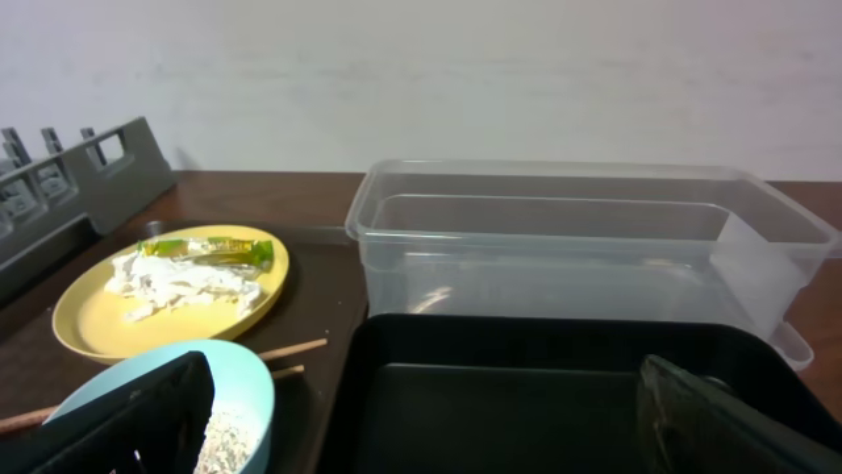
Operator: How much further along its pointing direction must the tool tip go to reach the level of the round yellow plate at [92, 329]?
1) 9.8 cm 2) 20.7 cm
Robot: 2)
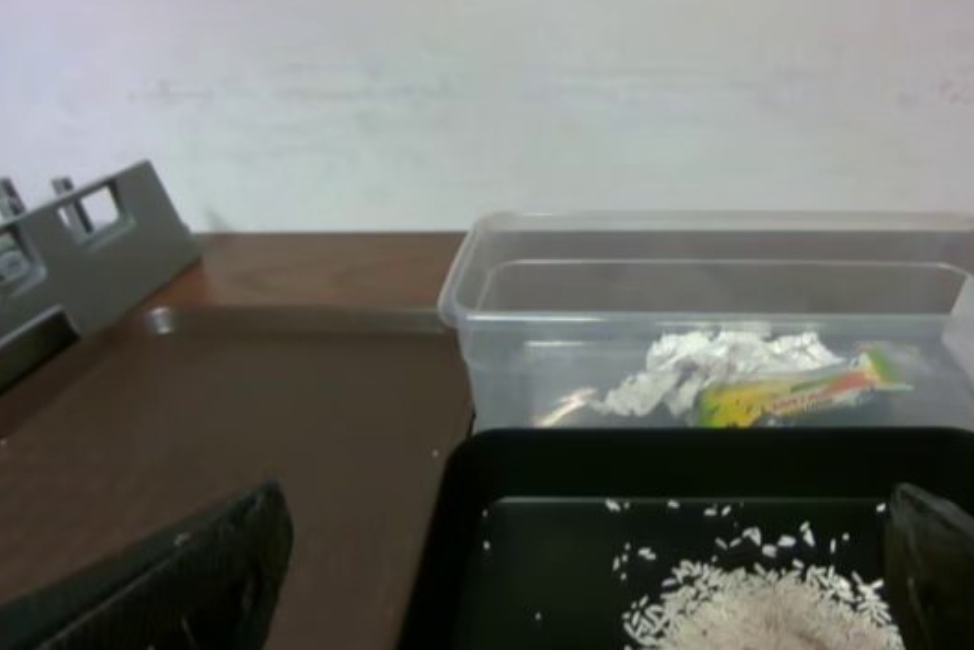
Operator: How much further along its pointing direction must the tool tip go to reach the level of the black tray at [527, 593]?
1) 54.0 cm 2) 11.7 cm 3) 5.5 cm 4) 25.2 cm
Robot: 2)
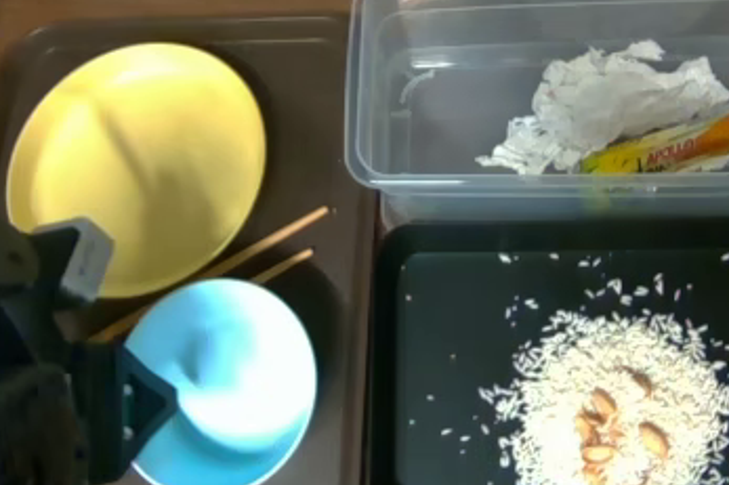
Operator: How much further along its pointing direction must the tool tip go to reach the level of the black tray at [442, 336]?
1) 27.2 cm 2) 13.9 cm
Robot: 1)
